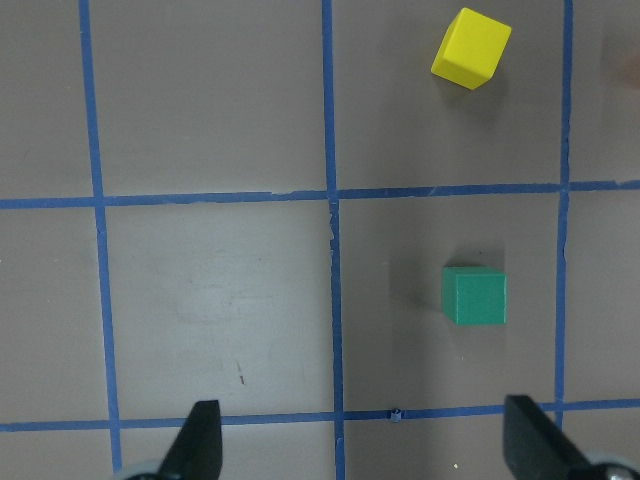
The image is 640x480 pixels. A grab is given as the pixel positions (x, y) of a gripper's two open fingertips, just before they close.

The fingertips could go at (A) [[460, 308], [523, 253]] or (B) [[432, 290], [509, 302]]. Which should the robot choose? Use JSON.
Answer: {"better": "B", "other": "finger_hits_object"}

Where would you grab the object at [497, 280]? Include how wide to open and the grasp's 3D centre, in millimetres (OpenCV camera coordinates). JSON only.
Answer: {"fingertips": [[440, 322], [501, 264]], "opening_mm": 85, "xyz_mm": [150, 52, 470]}

